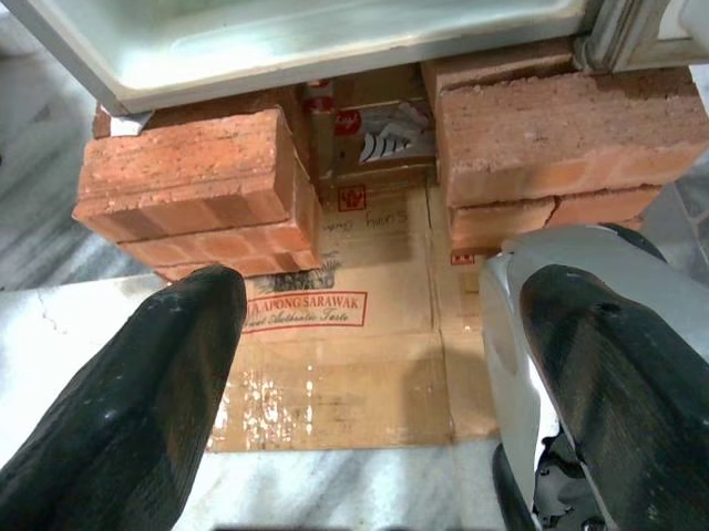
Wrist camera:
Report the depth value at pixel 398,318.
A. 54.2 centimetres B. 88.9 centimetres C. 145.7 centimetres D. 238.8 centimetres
A. 54.2 centimetres
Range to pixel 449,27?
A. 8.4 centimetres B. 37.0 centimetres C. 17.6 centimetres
B. 37.0 centimetres
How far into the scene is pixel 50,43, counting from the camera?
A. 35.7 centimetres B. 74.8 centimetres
A. 35.7 centimetres
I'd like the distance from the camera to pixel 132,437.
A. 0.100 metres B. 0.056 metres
B. 0.056 metres
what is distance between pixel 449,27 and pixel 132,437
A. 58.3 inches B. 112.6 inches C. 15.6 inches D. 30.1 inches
C. 15.6 inches
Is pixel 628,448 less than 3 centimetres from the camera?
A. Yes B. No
B. No
